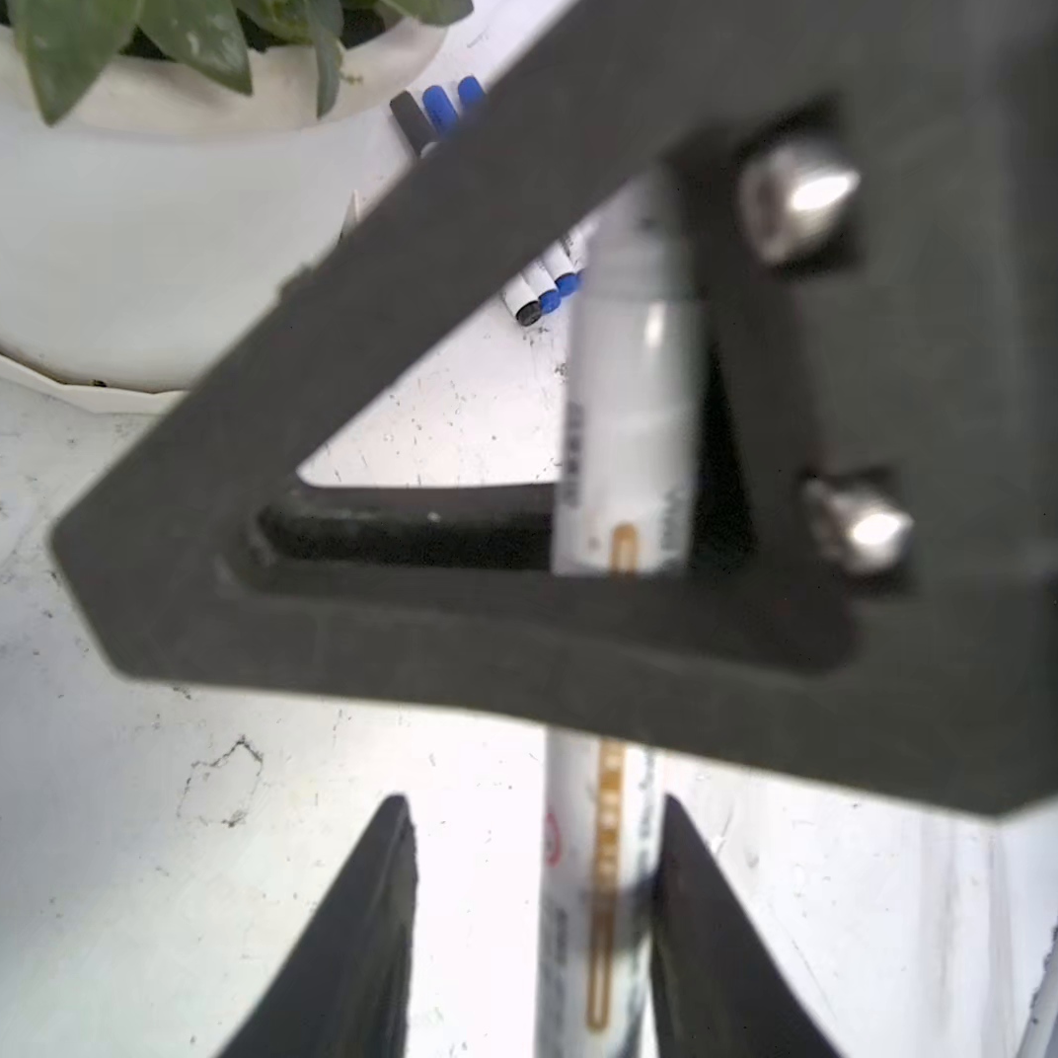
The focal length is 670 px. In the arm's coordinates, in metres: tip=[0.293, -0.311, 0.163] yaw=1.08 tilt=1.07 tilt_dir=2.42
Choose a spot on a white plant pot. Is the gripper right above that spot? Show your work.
White plant pot: at (97, 265)
Where the gripper would land: (530, 842)
Offset right in the picture ~ -0.097 m
Offset up in the picture ~ 0.126 m
Picture right, in the arm's axes = (cos(yaw), sin(yaw)) = (cos(1.08), sin(1.08)) = (0.471, 0.882)
Picture up, in the arm's axes = (-sin(yaw), cos(yaw)) = (-0.882, 0.471)
Move = offset right * picture right + offset up * picture up = -0.097 * (0.471, 0.882) + 0.126 * (-0.882, 0.471) = (-0.157, -0.026) m
Target = tip + move = (0.293, -0.311) + (-0.157, -0.026) = (0.136, -0.337) m
Distance to move = sqrt((-0.157)**2 + (-0.026)**2) = 0.159 m
Lined up (within 0.02 m)? 0.159 >= 0.02, so no
